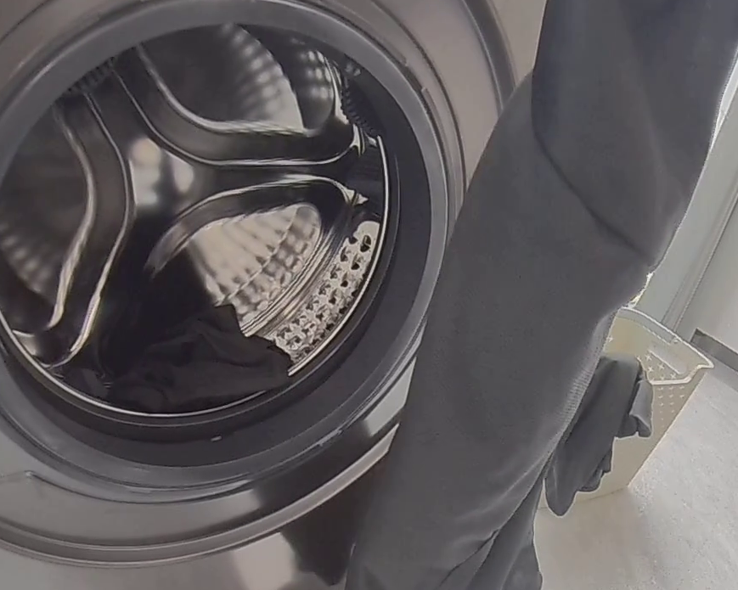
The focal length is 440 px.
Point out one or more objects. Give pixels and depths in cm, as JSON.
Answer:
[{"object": "dark cloth", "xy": [599, 429], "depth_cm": 58.4}]

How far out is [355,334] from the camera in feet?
1.350

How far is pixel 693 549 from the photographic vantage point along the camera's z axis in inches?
25.44

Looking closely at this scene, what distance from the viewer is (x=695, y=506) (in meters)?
0.778

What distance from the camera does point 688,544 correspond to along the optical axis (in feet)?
2.158

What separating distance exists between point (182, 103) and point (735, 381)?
2390 millimetres

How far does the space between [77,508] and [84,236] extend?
29.7 centimetres

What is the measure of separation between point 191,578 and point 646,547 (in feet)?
2.656

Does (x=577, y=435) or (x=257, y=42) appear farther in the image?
(x=577, y=435)

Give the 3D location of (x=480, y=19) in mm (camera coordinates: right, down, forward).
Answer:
(62, -183, 271)

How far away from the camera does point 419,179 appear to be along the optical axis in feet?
1.056

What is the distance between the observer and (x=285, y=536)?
385 millimetres

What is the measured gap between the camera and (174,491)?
29.7cm

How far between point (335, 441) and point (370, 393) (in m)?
0.056

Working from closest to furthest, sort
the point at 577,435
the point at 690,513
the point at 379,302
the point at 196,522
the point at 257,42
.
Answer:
the point at 196,522, the point at 379,302, the point at 257,42, the point at 577,435, the point at 690,513

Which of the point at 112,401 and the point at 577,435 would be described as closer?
the point at 112,401

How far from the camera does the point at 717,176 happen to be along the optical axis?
64.43 inches

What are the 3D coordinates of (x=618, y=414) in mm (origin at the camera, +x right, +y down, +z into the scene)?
(369, 168, 571)
